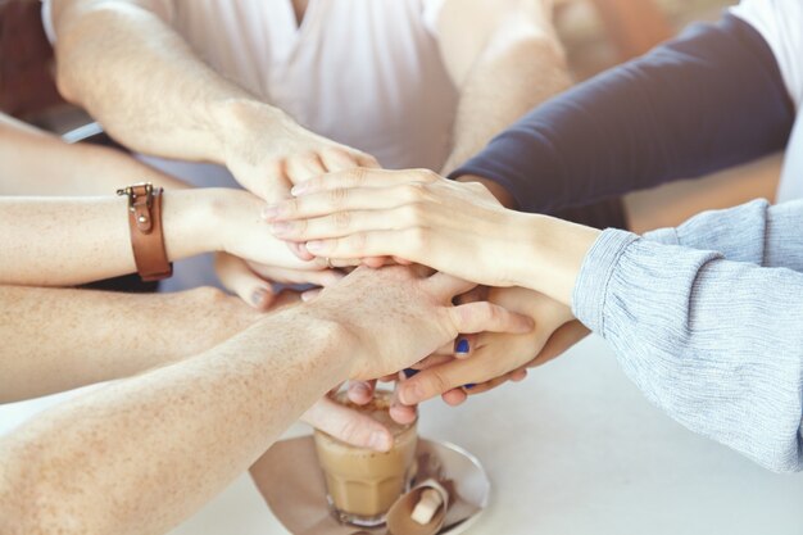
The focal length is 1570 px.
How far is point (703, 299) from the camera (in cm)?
98.5
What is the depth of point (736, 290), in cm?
97.8
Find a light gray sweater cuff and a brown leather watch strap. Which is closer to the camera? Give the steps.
Light gray sweater cuff: pixel (598, 277), depth ≈ 103.3 cm
Brown leather watch strap: pixel (148, 231), depth ≈ 117.0 cm
Depths: 103.3 < 117.0
Closer: light gray sweater cuff
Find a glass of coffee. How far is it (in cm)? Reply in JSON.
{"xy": [367, 467], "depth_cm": 97.1}
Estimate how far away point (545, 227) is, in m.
1.07
